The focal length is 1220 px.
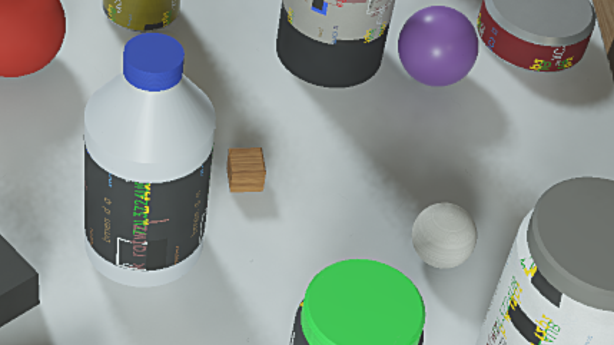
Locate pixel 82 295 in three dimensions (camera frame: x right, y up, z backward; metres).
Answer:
(-0.125, -0.069, -0.705)

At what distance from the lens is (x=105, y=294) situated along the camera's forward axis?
70.7 centimetres

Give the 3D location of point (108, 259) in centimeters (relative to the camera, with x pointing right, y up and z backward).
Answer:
(-11.1, -4.9, -70.2)

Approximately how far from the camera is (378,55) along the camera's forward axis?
84.3 centimetres

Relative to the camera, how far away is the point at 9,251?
2.248ft

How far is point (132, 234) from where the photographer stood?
67.8cm

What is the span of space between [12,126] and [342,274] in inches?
11.11

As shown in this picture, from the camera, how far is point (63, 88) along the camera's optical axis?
2.664 ft

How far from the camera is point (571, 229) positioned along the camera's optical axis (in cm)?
60.3

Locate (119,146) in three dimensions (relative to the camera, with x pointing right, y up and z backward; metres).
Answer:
(-0.095, 0.013, -0.636)

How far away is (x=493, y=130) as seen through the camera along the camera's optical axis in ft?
2.737

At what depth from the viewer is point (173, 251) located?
2.287 feet

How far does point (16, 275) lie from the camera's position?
2.215 feet
